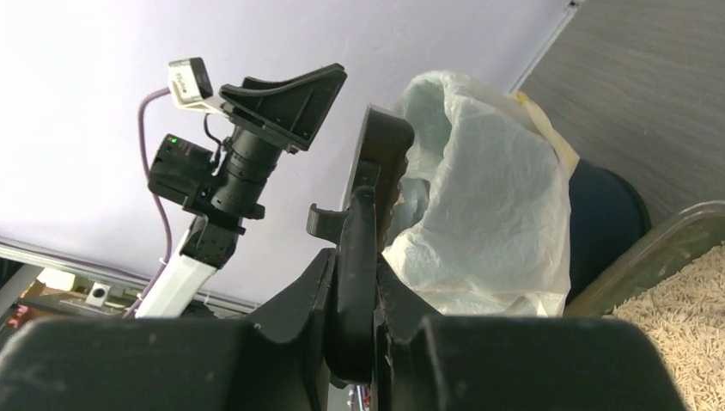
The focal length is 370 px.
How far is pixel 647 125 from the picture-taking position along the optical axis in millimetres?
438

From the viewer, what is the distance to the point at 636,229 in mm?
384

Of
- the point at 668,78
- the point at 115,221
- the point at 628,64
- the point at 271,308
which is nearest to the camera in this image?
the point at 271,308

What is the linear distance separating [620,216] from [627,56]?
0.838 ft

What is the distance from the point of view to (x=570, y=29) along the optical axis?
1.994 feet

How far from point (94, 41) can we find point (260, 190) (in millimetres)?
454

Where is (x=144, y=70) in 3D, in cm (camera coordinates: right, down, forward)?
(-38.8, -24.1, 65.5)

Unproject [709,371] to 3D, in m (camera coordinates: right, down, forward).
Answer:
(0.280, 0.133, 0.299)

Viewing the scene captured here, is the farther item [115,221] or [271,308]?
[115,221]

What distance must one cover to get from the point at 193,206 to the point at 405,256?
265 millimetres

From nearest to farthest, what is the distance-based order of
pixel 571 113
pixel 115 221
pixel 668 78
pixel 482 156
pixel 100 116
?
pixel 482 156 → pixel 668 78 → pixel 571 113 → pixel 100 116 → pixel 115 221

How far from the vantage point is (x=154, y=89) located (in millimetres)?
676

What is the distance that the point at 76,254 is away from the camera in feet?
2.82

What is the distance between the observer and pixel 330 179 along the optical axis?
2.756 feet

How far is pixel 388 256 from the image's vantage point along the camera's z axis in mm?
320

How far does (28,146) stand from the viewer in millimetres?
703

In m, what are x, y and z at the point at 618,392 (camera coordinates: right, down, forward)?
(0.021, 0.015, 0.030)

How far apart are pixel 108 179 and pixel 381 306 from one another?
2.840ft

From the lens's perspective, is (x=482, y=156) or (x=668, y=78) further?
(x=668, y=78)

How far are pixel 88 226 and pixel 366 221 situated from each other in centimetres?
92.3

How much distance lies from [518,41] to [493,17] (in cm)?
7.3

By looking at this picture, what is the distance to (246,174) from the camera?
41.9 cm

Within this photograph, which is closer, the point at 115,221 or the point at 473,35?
the point at 473,35
